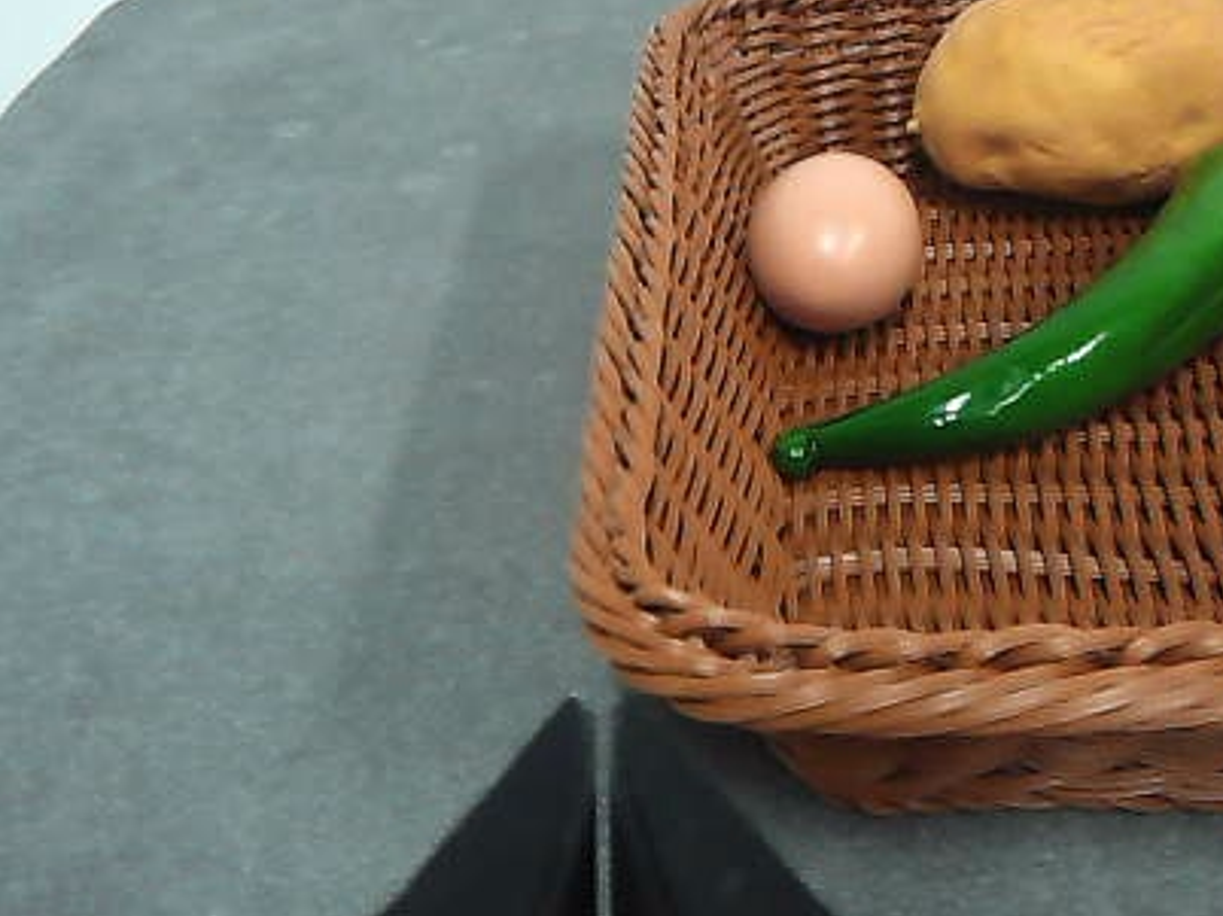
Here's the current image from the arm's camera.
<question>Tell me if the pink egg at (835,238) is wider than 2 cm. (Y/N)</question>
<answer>Y</answer>
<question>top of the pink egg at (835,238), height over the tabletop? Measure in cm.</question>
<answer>It reaches 5 cm.</answer>
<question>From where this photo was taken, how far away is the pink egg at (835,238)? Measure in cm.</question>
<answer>Depth: 33 cm.</answer>
